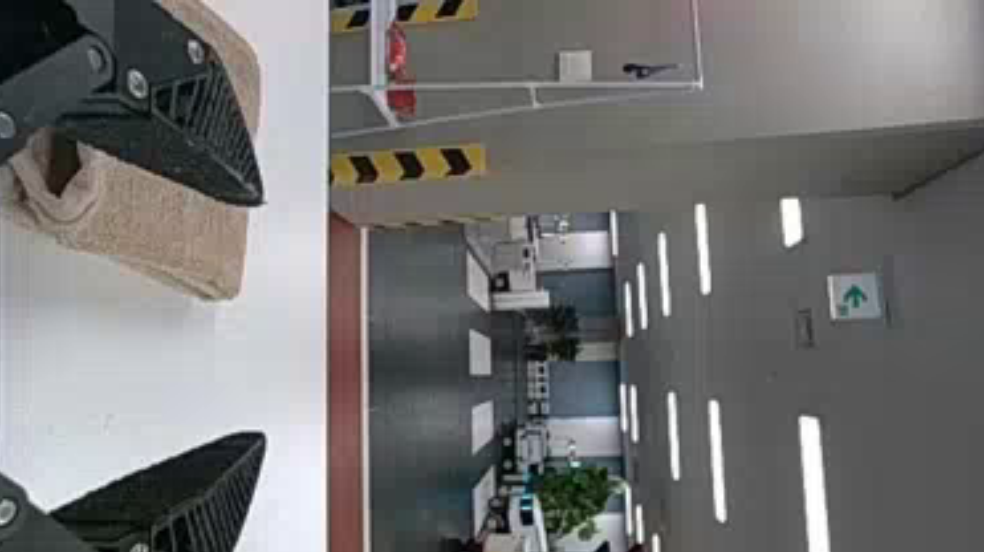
Across, is the sign near (855, 287) bigger than 2 feet? Yes or no?

No

